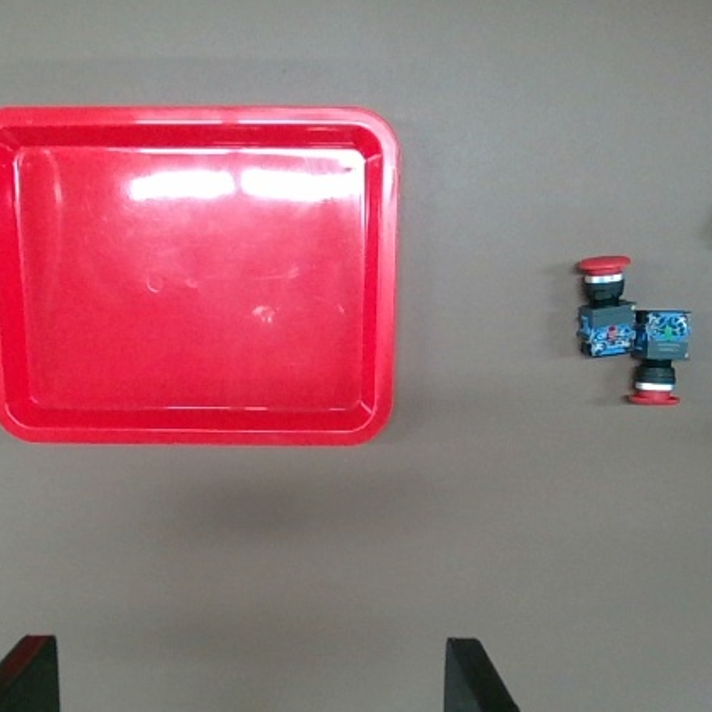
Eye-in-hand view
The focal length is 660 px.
Input: Relative to the gripper's current aim, how far over and up or down is the red tray at (185, 265)?
Output: 8.1 centimeters left, 14.3 centimeters up
Input: If the hand keeps moving straight where it points, how far until the fingertips are level with the red tray at (185, 265)?
Output: around 39.2 centimeters
